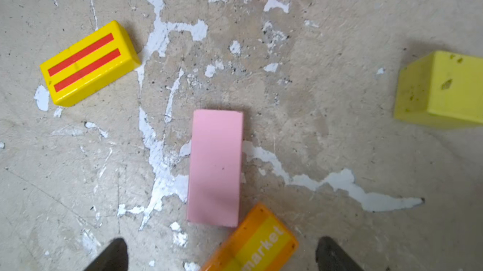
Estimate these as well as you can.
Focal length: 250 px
Q: How far apart are the fingertips and the pink brick at x=215, y=166, in millimeters?
A: Around 50 millimeters
